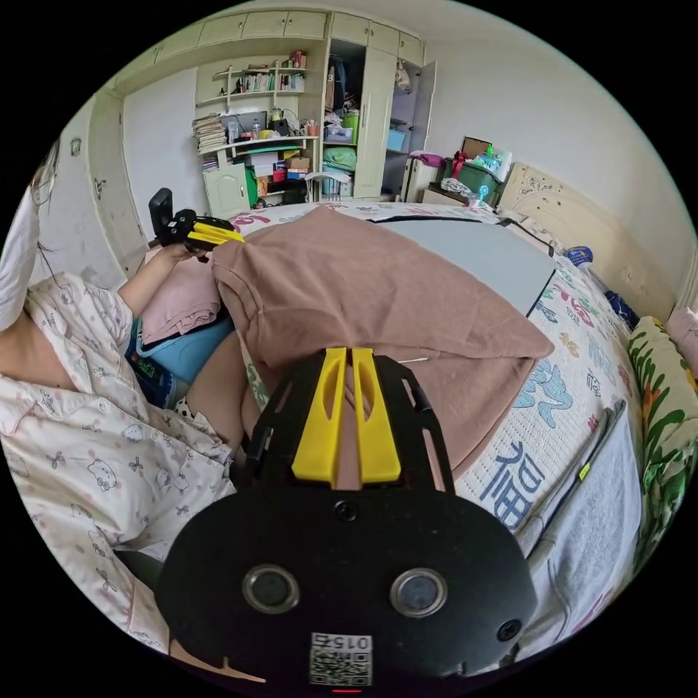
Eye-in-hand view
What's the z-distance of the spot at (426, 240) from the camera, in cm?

60.9 cm

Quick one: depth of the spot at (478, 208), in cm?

163.5 cm

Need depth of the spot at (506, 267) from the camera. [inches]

23.2 in

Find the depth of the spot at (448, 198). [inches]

72.8 in

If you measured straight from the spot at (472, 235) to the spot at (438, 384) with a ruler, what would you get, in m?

0.922 m

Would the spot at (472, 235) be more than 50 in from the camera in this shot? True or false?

False

